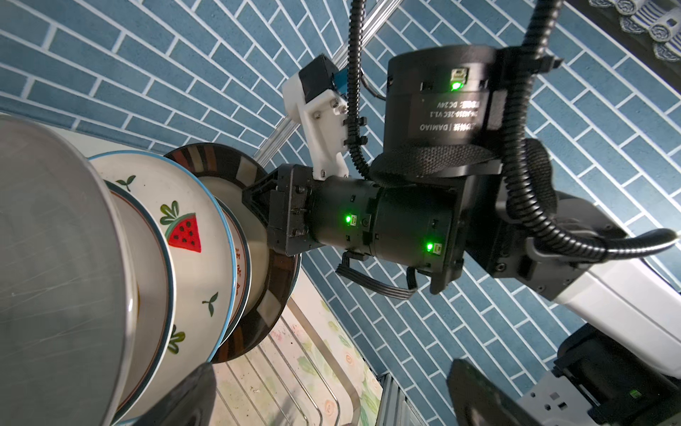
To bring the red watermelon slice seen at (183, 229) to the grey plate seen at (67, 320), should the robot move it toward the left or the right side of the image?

left

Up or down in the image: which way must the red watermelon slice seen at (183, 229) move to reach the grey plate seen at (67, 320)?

down

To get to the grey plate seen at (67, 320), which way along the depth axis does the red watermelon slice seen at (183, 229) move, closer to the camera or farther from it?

closer

